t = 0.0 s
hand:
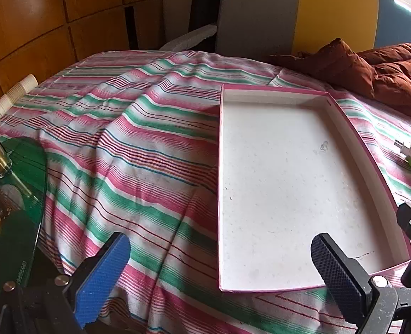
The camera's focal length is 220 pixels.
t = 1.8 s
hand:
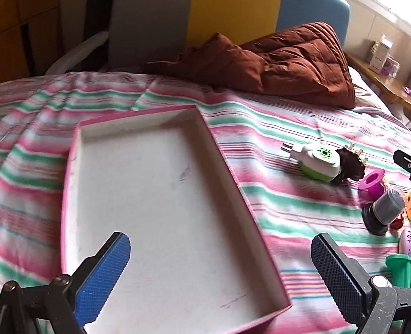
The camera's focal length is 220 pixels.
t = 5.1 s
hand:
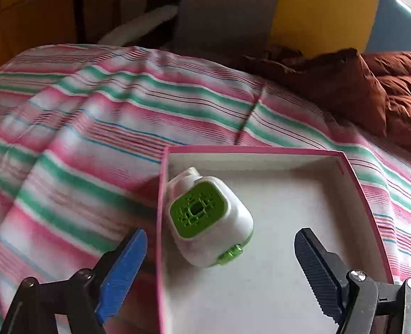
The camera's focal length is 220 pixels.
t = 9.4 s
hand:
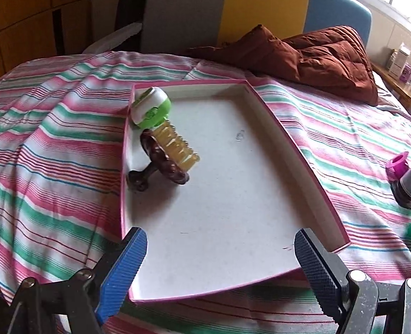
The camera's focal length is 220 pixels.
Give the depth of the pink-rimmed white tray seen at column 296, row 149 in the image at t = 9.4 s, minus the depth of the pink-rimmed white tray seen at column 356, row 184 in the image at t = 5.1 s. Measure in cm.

5.4 centimetres

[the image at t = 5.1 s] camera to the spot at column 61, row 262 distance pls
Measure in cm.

14.2 centimetres

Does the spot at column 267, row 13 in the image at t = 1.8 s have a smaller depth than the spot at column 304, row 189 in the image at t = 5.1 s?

nope

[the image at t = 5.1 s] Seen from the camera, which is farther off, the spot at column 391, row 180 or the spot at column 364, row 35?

the spot at column 364, row 35

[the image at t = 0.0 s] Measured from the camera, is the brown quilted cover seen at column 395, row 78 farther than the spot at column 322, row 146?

yep

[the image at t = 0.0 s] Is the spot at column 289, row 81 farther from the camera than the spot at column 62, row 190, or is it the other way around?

the spot at column 289, row 81

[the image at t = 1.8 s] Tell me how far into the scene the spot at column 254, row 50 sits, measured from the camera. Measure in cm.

59.4 centimetres

